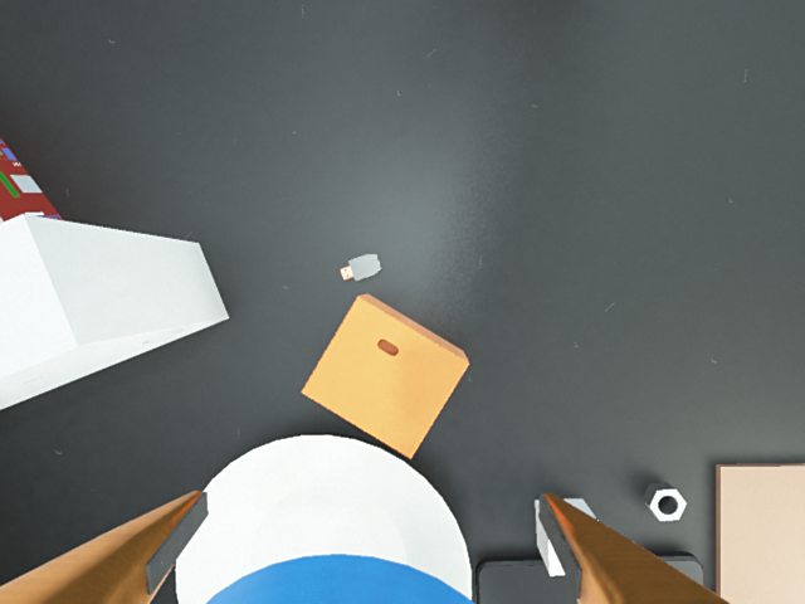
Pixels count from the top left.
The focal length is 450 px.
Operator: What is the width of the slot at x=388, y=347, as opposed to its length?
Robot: about 6 millimetres
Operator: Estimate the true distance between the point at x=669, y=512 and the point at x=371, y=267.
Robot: about 242 millimetres
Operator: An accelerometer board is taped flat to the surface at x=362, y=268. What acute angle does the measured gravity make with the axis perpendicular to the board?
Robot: about 1 deg
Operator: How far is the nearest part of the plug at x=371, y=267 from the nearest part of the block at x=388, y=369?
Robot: about 10 millimetres
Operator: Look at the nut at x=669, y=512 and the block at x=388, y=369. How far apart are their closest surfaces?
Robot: about 146 millimetres
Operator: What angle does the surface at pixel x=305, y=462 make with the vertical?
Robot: about 61 deg
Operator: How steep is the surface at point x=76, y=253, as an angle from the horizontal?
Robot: about 90 deg
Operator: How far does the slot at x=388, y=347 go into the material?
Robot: about 12 millimetres
